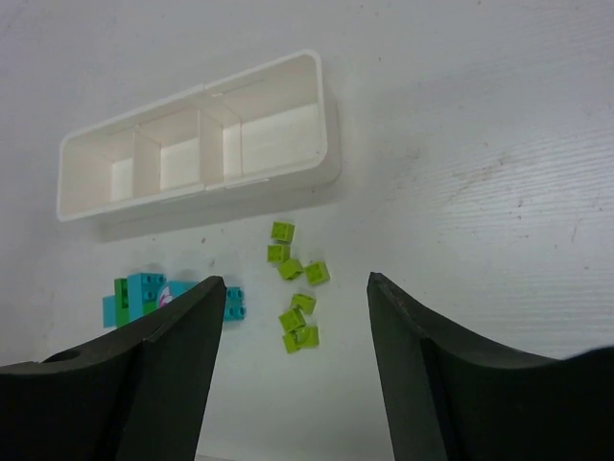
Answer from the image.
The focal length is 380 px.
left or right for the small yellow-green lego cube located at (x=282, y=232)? left
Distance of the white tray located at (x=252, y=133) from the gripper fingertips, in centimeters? 26.3
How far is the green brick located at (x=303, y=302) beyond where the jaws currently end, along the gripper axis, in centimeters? 8.1
